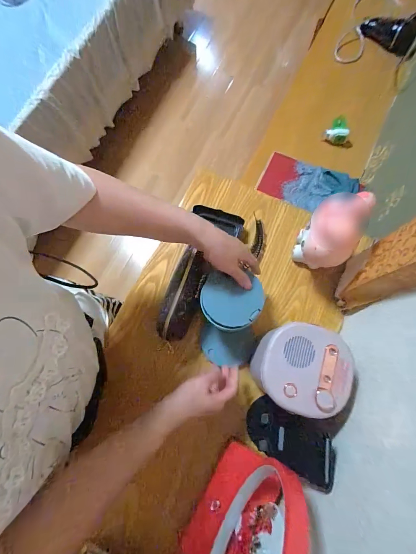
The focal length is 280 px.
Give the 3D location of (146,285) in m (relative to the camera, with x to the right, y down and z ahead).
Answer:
(-0.125, 0.017, 0.564)

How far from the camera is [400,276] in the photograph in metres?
0.36

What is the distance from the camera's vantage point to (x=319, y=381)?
366 millimetres

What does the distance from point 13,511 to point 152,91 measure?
1783 mm

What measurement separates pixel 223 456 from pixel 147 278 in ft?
1.15

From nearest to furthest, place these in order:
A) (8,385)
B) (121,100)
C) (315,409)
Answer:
1. (8,385)
2. (315,409)
3. (121,100)

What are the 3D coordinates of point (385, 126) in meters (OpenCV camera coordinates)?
(0.782, -0.663, 1.220)

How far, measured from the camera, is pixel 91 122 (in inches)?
59.83

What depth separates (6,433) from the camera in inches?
8.86

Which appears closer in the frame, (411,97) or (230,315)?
(230,315)

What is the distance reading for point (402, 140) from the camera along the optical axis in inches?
47.97

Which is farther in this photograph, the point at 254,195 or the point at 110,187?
the point at 254,195

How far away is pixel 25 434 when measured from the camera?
0.25 m

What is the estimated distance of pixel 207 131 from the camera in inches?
65.05

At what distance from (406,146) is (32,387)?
5.191 feet

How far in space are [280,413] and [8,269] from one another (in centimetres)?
44.4

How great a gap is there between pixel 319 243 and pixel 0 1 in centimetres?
176.4

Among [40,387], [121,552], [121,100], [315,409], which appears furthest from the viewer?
[121,100]

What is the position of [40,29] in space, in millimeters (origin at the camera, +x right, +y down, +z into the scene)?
(-733, -1084, 1211)

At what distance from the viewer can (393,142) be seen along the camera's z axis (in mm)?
1236

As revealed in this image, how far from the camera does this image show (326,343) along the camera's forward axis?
0.38 m

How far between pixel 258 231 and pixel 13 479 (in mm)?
523

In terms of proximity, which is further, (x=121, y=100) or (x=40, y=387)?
(x=121, y=100)
